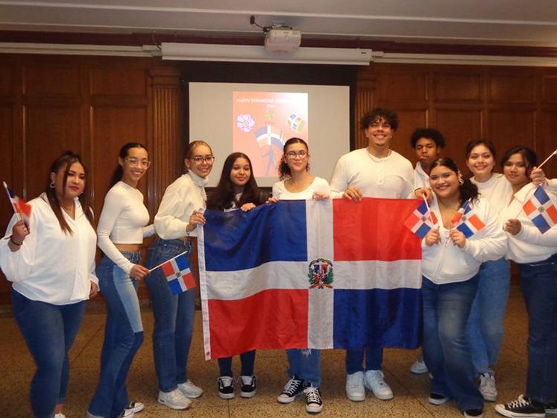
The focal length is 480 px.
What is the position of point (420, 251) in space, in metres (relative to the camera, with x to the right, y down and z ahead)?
(0.81, 0.24, 2.72)

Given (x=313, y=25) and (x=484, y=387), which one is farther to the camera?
(x=313, y=25)

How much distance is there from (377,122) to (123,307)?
5.92 feet

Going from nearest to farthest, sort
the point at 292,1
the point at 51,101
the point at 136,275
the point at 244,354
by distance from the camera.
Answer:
1. the point at 136,275
2. the point at 244,354
3. the point at 292,1
4. the point at 51,101

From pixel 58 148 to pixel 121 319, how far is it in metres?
3.82

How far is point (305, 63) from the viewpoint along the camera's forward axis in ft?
18.7

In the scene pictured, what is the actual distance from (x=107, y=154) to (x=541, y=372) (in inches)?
191

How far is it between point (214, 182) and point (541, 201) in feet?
12.8

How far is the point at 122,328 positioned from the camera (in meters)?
2.42

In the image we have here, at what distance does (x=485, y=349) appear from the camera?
2.85 metres

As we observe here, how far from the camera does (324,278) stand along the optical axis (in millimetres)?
2756

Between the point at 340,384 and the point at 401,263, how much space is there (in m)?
0.88

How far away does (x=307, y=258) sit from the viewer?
2758mm

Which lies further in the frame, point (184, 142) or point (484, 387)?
point (184, 142)

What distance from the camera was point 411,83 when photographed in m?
6.07

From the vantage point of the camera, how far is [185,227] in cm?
257

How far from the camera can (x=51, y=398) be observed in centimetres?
215

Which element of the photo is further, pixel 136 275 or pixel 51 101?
pixel 51 101

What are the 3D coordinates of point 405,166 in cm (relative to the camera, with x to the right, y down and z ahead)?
(79, -26, 299)

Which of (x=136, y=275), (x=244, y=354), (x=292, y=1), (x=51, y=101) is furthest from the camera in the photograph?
(x=51, y=101)

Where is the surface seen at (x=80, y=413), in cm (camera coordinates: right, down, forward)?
(-110, 113, 262)

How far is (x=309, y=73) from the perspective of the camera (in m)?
5.78

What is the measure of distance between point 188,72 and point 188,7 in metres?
0.90
